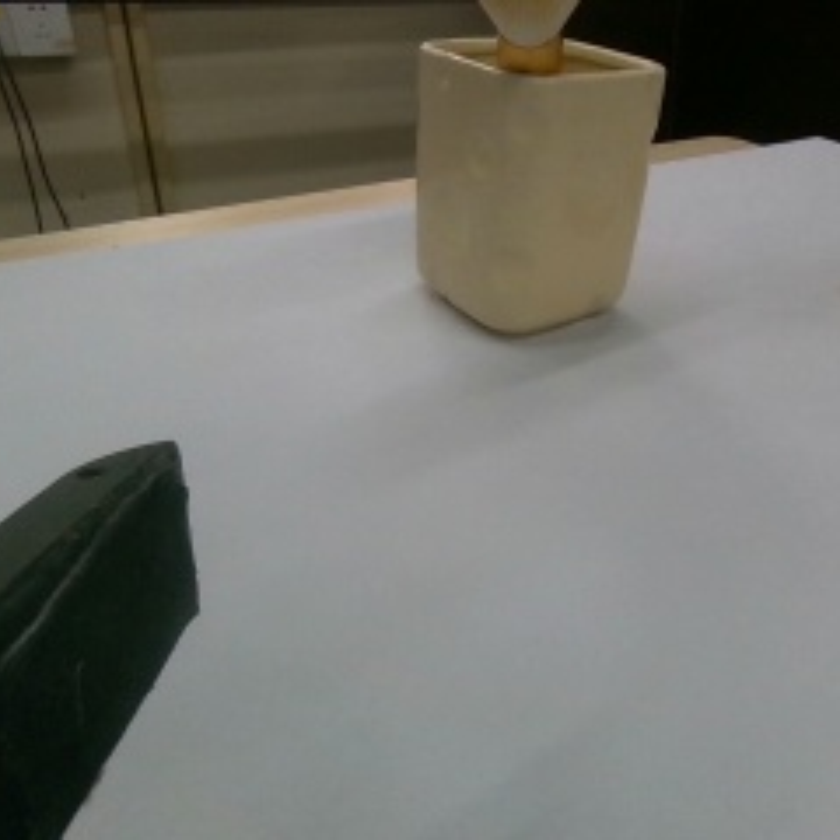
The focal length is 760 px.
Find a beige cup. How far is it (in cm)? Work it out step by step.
Pixel: (533, 141)
Edges: (531, 332), (541, 80)
Apparent size = sqrt((541 - 531)**2 + (332 - 80)**2) = 252 px
Physical size ~ 10.2 cm
Distance = focal length * physical size / apparent size = 760 * 10.2 / 252 = 30.8 cm
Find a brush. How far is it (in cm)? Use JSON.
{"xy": [533, 43], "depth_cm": 25.8}
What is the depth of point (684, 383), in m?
0.31
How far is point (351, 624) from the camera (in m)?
0.20
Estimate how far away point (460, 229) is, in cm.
31.8
